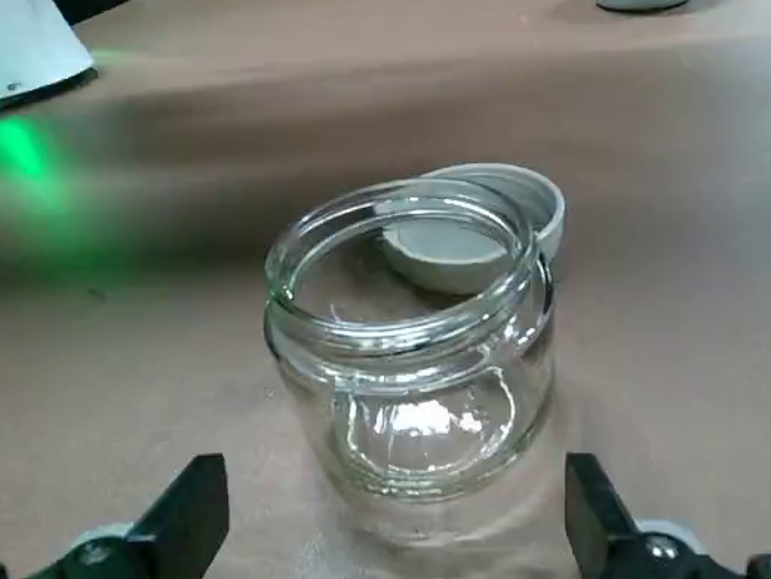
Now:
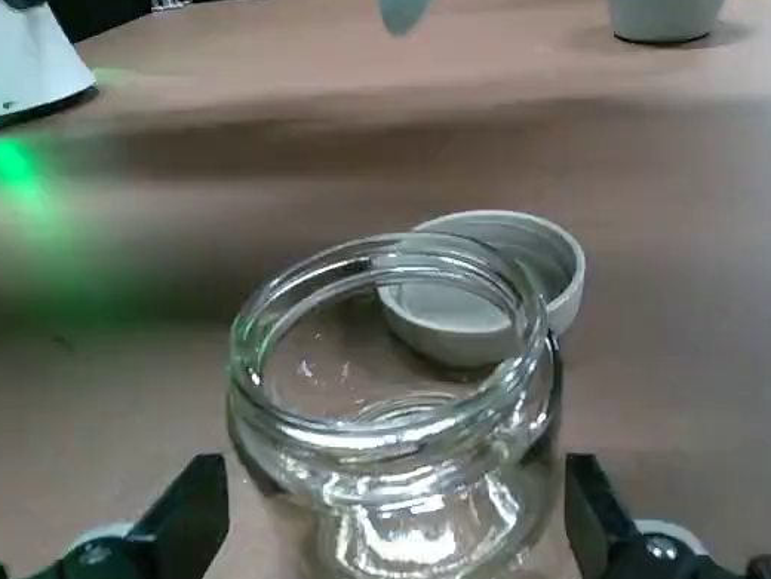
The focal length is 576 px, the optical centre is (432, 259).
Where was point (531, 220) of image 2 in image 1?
[517, 170]
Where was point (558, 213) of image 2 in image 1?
[542, 167]
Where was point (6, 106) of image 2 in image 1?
[11, 87]
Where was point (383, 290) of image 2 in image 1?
[388, 234]
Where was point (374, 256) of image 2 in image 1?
[376, 199]
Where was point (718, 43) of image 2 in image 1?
[696, 10]
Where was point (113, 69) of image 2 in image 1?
[110, 50]
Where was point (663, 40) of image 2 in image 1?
[644, 8]
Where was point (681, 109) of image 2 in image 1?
[658, 71]
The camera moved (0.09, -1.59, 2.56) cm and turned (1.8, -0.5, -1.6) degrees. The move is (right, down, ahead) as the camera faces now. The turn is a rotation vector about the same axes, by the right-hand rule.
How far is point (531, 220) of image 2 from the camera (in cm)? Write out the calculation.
In image 1: (517, 170)
Lens distortion: small
With the camera's turn undone = (517, 170) rotated by (-1.8, 0.5, 1.6) degrees = (524, 191)
Shift in y = 191 - 220 = -29 px
Pixels from centre = 191 - 259 = -68 px
Depth = (focal length * move down - pixels from centre * move ahead) / shift = (576 * (-1.59) - (-68) * 2.56) / (-29) = (-915.84 - (-174.08)) / (-29) = -741.76 / (-29) = 25.6 cm
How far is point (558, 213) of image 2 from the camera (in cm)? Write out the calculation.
In image 1: (542, 167)
Lens distortion: small
With the camera's turn undone = (542, 167) rotated by (-1.8, 0.5, 1.6) degrees = (549, 188)
Shift in y = 188 - 213 = -25 px
Pixels from centre = 188 - 259 = -71 px
Depth = (focal length * move down - pixels from centre * move ahead) / shift = (576 * (-1.59) - (-71) * 2.56) / (-25) = (-915.84 - (-181.76)) / (-25) = -734.08 / (-25) = 29.4 cm
